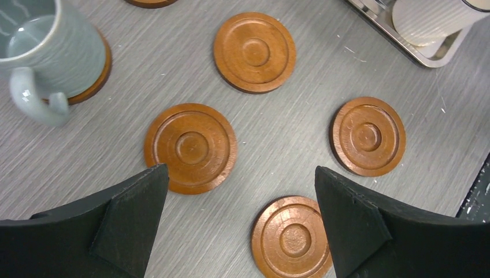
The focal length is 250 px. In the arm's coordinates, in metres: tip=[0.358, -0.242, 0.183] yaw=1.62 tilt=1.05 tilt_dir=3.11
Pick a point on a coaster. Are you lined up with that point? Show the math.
Coaster: pixel (254, 43)
Going straight down, the gripper lands at: (224, 177)
Offset right in the picture ≈ 0.038 m
Offset up in the picture ≈ 0.176 m
Picture right, in the arm's axes = (cos(yaw), sin(yaw)) = (cos(1.62), sin(1.62)) = (-0.049, 0.999)
Picture up, in the arm's axes = (-sin(yaw), cos(yaw)) = (-0.999, -0.049)
Move = offset right × picture right + offset up × picture up = 0.038 × (-0.049, 0.999) + 0.176 × (-0.999, -0.049) = (-0.178, 0.029) m
Target = tip + move = (0.358, -0.242) + (-0.178, 0.029) = (0.180, -0.213) m
Length of the move = √((-0.178)² + 0.029²) = 0.180 m
Lined up (within 0.02 m)? 0.180 ≥ 0.02, so no
